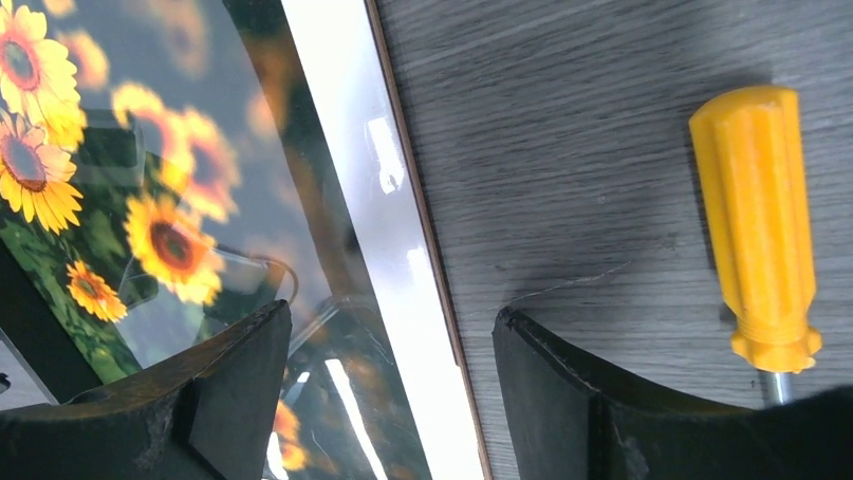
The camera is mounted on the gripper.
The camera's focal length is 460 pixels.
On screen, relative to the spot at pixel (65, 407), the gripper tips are higher.
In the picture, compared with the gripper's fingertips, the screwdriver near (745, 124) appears higher.
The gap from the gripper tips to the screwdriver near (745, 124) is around 0.103 metres.
